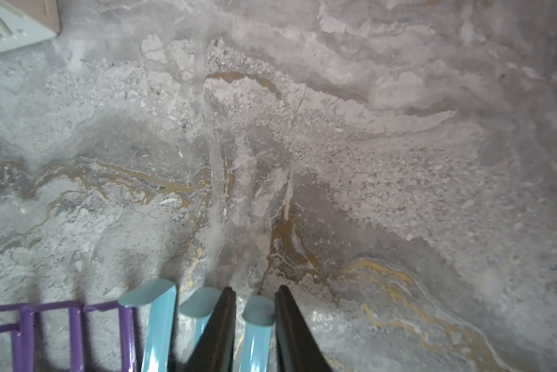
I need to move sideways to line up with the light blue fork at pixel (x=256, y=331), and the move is 1 mm left.
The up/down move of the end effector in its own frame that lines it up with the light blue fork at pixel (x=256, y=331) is 29 mm down.
